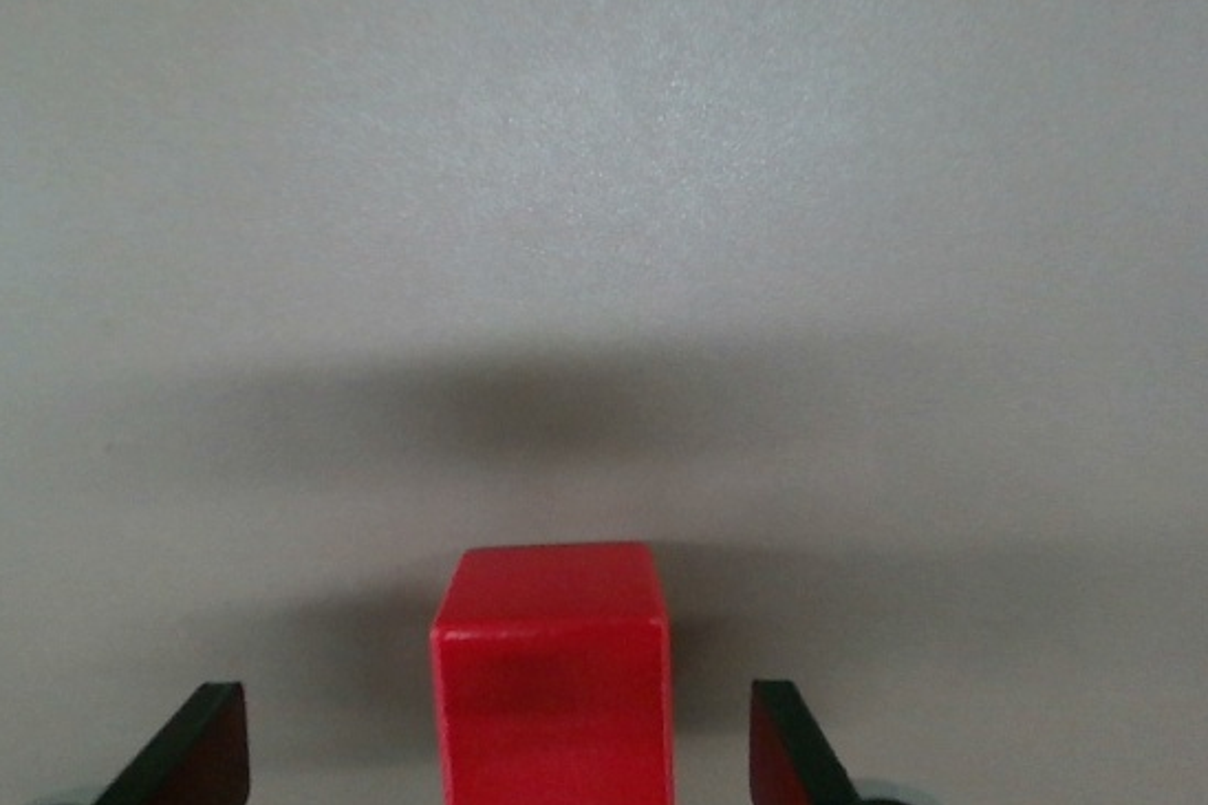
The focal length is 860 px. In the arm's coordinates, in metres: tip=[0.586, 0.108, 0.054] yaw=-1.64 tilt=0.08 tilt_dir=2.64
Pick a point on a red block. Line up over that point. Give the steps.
Red block: pixel (556, 687)
Where the gripper would land: (507, 659)
Offset right in the picture ≈ 0.009 m
Offset up in the picture ≈ -0.006 m
Picture right, in the arm's axes = (cos(yaw), sin(yaw)) = (cos(-1.64), sin(-1.64)) = (-0.069, -0.998)
Picture up, in the arm's axes = (-sin(yaw), cos(yaw)) = (0.998, -0.069)
Move = offset right × picture right + offset up × picture up = 0.009 × (-0.069, -0.998) + (-0.006) × (0.998, -0.069) = (-0.007, -0.009) m
Goal = tip + move = (0.586, 0.108) + (-0.007, -0.009) = (0.579, 0.099) m
Length of the move = √((-0.007)² + (-0.009)²) = 0.011 m
Lined up already (within 0.02 m)? 0.011 < 0.02, so yes
